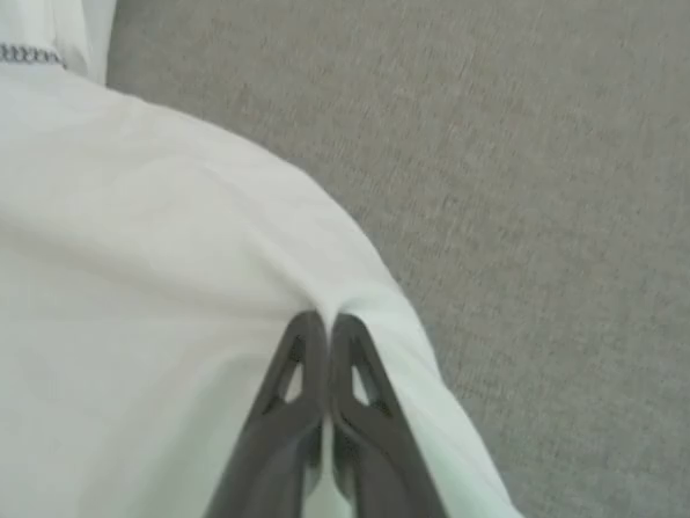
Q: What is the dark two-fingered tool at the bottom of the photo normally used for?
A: Gripping and picking things up
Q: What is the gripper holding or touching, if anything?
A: White fabric
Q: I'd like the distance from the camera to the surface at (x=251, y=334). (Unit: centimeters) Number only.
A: 12.6
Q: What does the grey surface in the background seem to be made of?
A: It seems to be made of woven fabric.
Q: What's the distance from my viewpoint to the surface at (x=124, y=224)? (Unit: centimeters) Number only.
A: 13.2
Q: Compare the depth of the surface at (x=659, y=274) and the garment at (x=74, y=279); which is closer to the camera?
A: garment at (x=74, y=279)
